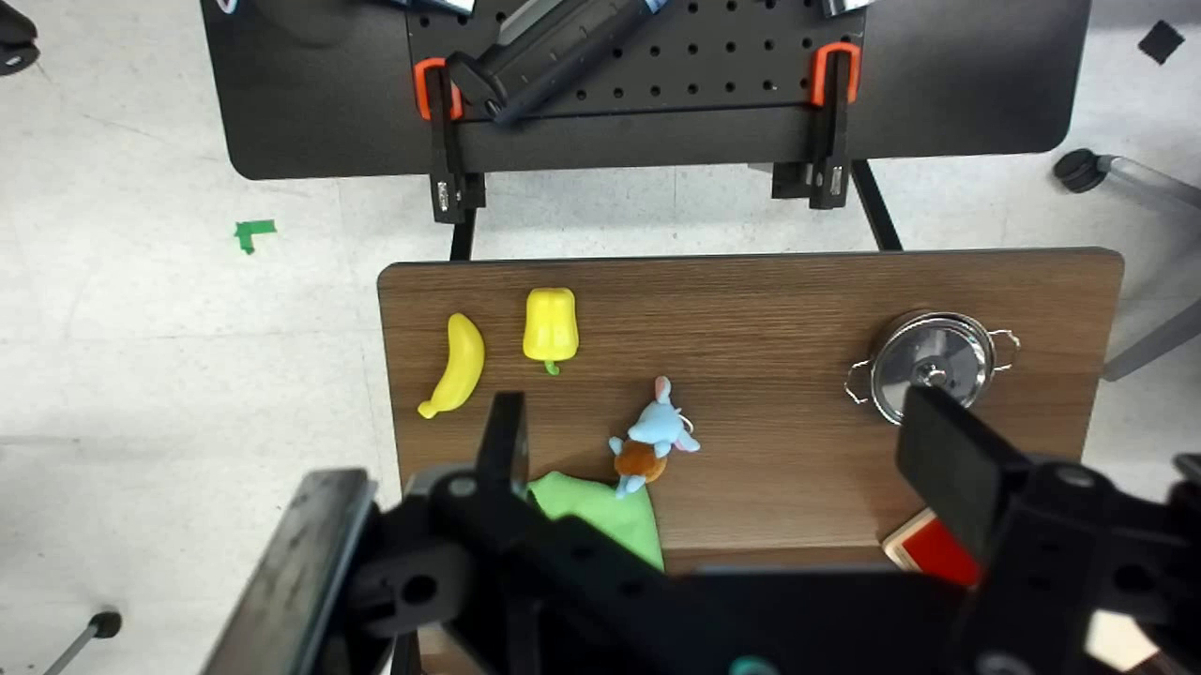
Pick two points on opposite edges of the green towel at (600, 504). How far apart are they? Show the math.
Actual size ~ 11.9 cm
Edge pixels: (543, 477), (657, 532)
Size in the image = sqrt((657 - 543)**2 + (532 - 477)**2) = 127 px
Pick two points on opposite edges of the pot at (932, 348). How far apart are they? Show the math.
Actual size ~ 10.5 cm
Edge pixels: (881, 414), (975, 319)
Size in the image = sqrt((975 - 881)**2 + (414 - 319)**2) = 134 px
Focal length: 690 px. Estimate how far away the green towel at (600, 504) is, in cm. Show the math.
Depth = focal length * actual size / size in the image = 690 * 11.9 / 127 = 64.7 cm
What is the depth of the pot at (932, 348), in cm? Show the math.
Depth = focal length * actual size / size in the image = 690 * 10.5 / 134 = 54.1 cm
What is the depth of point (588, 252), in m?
1.230
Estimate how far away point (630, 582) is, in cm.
8.8
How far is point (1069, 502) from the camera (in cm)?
11.4
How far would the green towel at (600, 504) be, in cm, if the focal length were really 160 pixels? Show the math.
Depth = focal length * actual size / size in the image = 160 * 11.9 / 127 = 15.0 cm
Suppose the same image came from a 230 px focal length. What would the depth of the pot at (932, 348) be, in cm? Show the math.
Depth = focal length * actual size / size in the image = 230 * 10.5 / 134 = 18.0 cm
